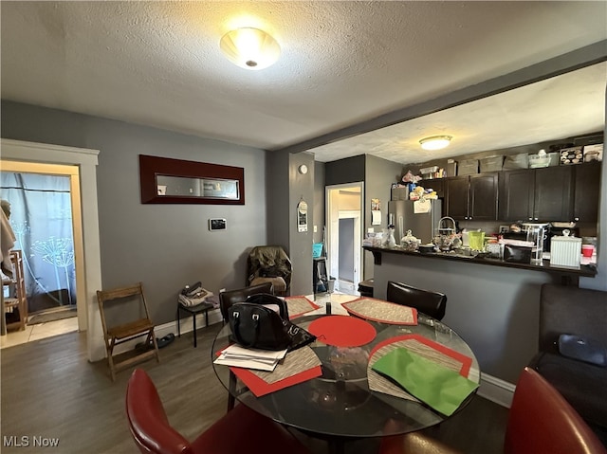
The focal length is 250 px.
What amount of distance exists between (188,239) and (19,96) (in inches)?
71.5

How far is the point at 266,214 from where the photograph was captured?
3.82 meters

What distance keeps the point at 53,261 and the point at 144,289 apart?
215 centimetres

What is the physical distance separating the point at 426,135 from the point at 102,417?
13.6ft

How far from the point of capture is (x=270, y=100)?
2.12 m

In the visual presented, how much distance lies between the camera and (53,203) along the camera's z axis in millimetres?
3670

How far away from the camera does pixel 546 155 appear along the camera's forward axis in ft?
11.4

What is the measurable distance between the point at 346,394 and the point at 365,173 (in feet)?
11.8

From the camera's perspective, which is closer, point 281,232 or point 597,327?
point 597,327

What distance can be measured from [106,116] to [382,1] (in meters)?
2.60

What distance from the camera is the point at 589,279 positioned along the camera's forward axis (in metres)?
1.58

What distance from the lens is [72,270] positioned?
12.7 ft

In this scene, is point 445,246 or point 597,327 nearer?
point 597,327

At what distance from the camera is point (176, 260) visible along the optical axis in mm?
3002

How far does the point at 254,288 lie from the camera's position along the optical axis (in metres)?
2.24

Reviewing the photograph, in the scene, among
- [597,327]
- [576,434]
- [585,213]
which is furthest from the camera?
[585,213]

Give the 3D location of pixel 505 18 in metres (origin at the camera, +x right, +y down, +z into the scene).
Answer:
(1.01, -1.04, 1.26)

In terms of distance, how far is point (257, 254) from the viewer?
138 inches

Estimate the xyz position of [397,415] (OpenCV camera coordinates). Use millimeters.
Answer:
(349, 699, 934)

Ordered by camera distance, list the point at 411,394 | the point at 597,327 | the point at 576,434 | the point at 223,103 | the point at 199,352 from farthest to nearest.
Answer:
the point at 199,352 → the point at 223,103 → the point at 597,327 → the point at 411,394 → the point at 576,434

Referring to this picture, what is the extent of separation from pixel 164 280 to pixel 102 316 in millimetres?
644

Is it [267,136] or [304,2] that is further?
[267,136]

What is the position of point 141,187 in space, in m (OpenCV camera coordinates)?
(-1.75, -0.43, 2.72)
